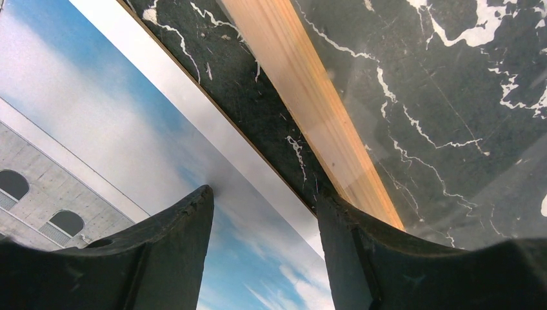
In this image, the depth of pixel (x=365, y=124) is roughly 13.2cm.
In this image, the depth of pixel (x=351, y=57) is roughly 11.8cm.
In this image, the depth of pixel (x=347, y=205) is roughly 11.1cm.
In this image, the depth of pixel (x=42, y=198) is roughly 15.7cm.
In this image, the depth of pixel (x=62, y=172) is roughly 14.8cm.
In this image, the depth of pixel (x=313, y=138) is roughly 13.1cm.
The camera depth at pixel (x=417, y=19) is 11.0cm.
